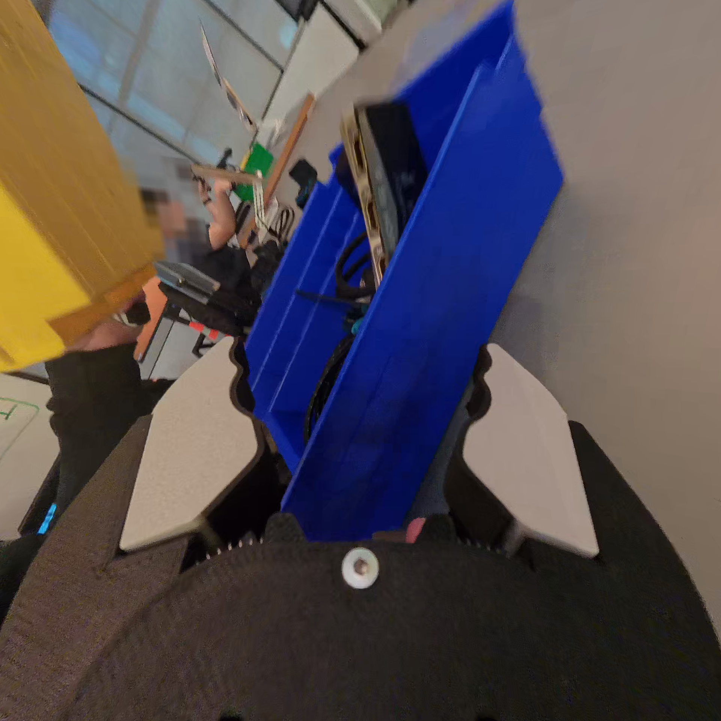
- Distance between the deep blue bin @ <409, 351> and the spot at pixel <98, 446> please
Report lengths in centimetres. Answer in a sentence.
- The distance of the deep blue bin @ <409, 351> from the spot at pixel <98, 446> is about 39.8 cm.
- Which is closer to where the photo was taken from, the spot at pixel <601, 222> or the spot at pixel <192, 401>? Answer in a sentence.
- Of the spot at pixel <601, 222> and the spot at pixel <192, 401>, the one in front from the camera's view is the spot at pixel <192, 401>.
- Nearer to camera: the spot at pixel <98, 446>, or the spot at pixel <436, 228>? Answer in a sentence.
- Of the spot at pixel <98, 446> and the spot at pixel <436, 228>, the lower depth value goes to the spot at pixel <436, 228>.
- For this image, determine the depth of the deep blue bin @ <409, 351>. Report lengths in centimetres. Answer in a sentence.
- The estimated depth of the deep blue bin @ <409, 351> from the camera is 16.2 cm.
